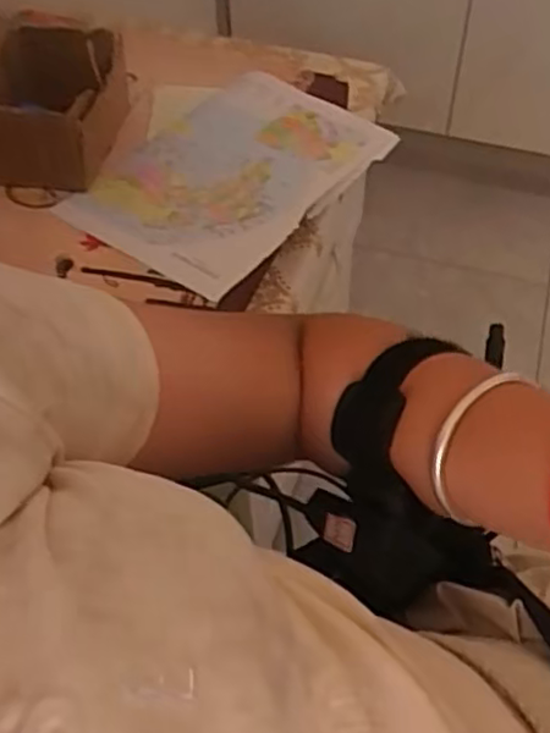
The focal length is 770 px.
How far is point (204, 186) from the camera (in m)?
0.615
